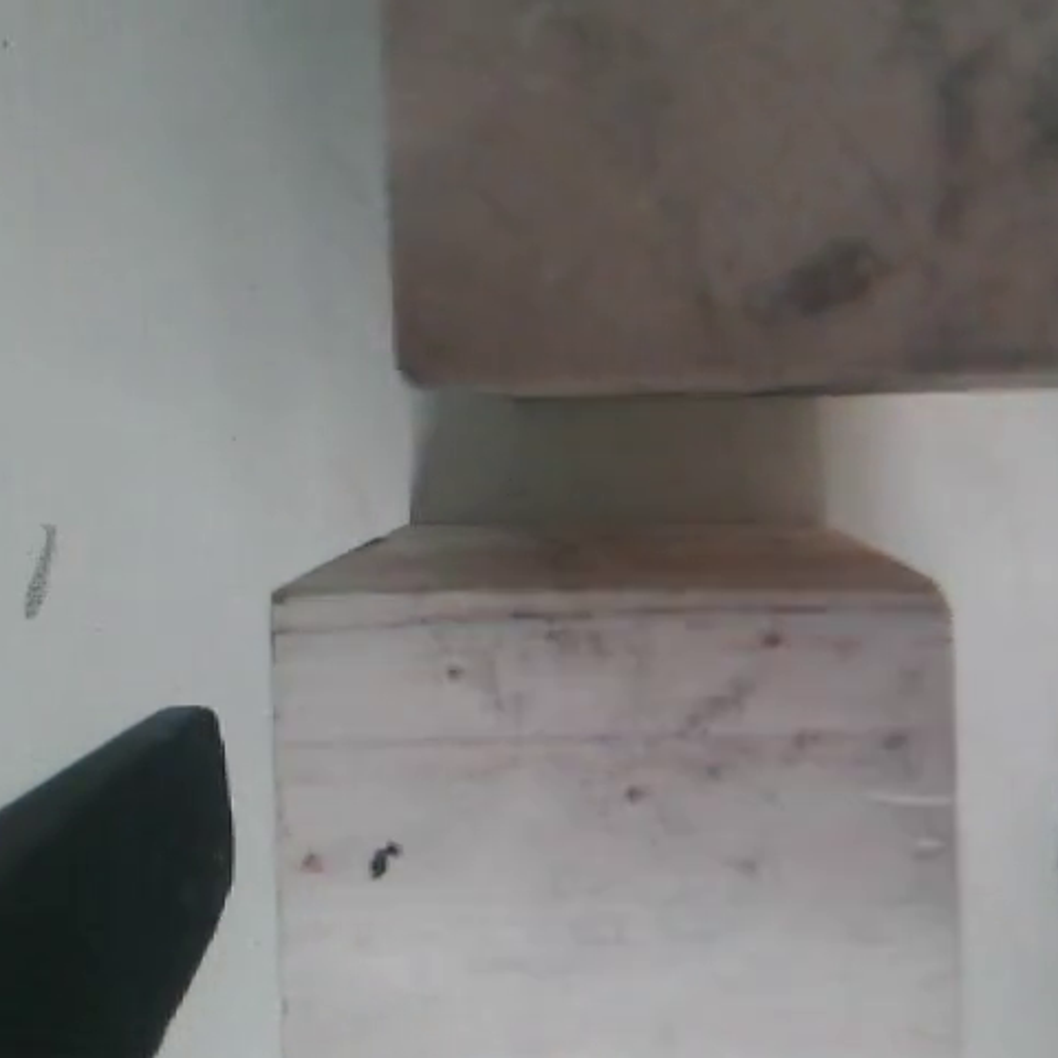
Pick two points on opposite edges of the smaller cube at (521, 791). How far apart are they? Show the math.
Physical size ≈ 5.5 cm
Edges: (276, 791), (953, 791)
Size in the image = 953 - 276 = 677 px
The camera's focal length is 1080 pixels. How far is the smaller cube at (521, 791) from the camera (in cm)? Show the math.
Distance = focal length · physical size / size in the image = 1080 · 5.5 / 677 = 8.8 cm
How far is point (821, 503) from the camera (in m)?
0.15
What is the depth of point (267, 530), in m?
0.15
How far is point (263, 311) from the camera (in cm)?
14.8
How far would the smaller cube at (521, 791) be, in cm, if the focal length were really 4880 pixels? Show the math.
Distance = focal length · physical size / size in the image = 4880 · 5.5 / 677 = 39.6 cm
